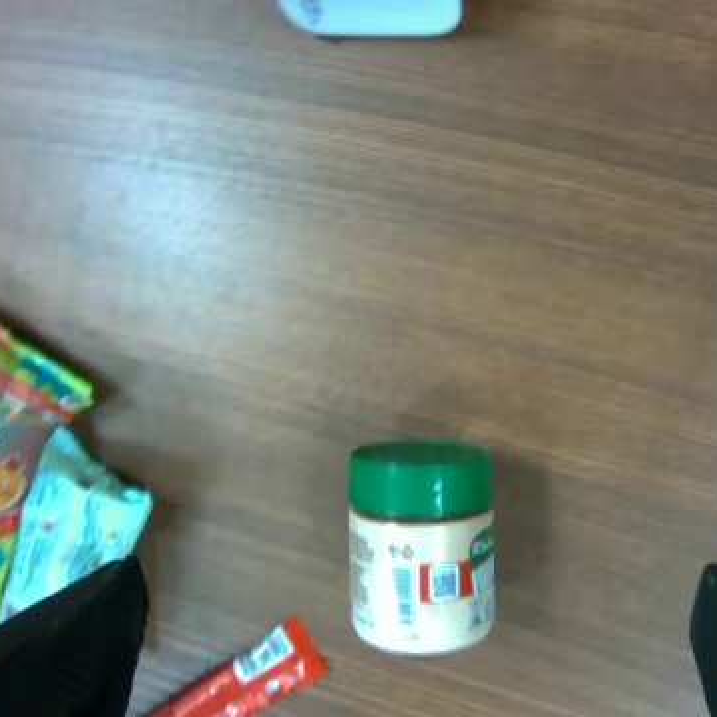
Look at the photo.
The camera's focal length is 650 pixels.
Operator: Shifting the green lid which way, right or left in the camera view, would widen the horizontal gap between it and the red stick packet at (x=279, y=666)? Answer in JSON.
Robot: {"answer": "right"}
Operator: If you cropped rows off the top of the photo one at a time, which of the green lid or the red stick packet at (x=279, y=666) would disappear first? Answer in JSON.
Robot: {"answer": "the green lid"}
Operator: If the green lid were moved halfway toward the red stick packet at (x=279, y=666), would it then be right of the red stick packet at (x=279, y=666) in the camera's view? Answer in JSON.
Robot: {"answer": "yes"}
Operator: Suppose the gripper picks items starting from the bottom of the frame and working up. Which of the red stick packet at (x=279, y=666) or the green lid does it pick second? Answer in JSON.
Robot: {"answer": "the green lid"}
